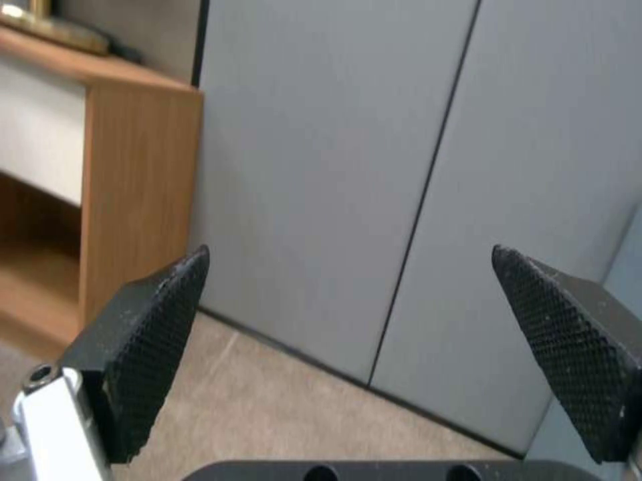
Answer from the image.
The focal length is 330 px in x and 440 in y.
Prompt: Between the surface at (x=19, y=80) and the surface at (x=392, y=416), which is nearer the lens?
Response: Pretty sure it's the surface at (x=19, y=80).

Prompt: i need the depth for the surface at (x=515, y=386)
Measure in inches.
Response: Its depth is about 30.4 inches.

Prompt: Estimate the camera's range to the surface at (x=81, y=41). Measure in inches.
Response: The camera is 23.8 inches from the surface at (x=81, y=41).

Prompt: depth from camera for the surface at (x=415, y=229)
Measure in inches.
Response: Depth: 29.1 inches.

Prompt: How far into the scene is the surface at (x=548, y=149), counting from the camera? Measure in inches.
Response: 24.7 inches from the camera.

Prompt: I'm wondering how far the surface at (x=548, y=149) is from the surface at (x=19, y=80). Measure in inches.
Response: Somewhere around 35.8 inches.

